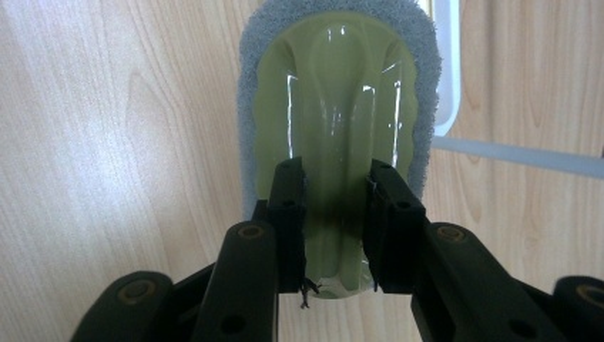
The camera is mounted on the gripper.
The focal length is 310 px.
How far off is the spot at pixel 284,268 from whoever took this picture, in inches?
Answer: Approx. 3.1 in
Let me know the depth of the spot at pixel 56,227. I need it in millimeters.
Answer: Approx. 167 mm
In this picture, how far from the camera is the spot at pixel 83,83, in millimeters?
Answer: Approx. 157 mm
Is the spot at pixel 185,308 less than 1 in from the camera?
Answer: No
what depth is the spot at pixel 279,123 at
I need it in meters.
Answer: Approx. 0.102 m
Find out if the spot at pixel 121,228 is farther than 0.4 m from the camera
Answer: No
